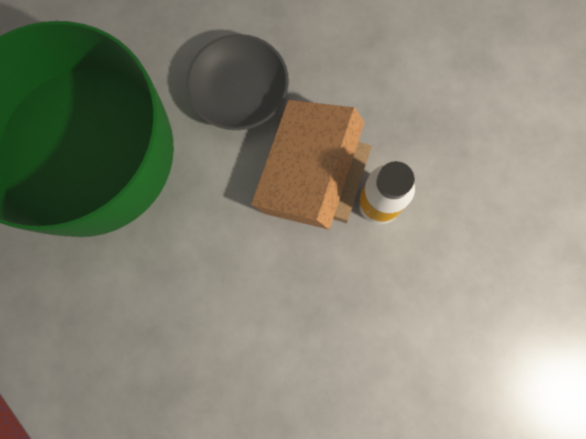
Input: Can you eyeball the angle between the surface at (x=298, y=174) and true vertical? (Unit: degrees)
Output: Approx. 66°
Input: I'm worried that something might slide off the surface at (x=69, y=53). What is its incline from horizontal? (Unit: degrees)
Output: Approx. 85°
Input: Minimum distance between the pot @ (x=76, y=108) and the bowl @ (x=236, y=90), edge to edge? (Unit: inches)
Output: Approx. 1.0 inches
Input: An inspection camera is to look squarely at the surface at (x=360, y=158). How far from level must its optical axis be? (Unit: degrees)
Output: Approx. 90°
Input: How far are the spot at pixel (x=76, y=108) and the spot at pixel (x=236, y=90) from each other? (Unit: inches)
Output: Approx. 6.6 inches
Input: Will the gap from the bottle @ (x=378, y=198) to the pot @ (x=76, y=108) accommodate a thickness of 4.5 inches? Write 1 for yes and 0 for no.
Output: 1
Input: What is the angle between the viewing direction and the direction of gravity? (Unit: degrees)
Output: Approx. 10°
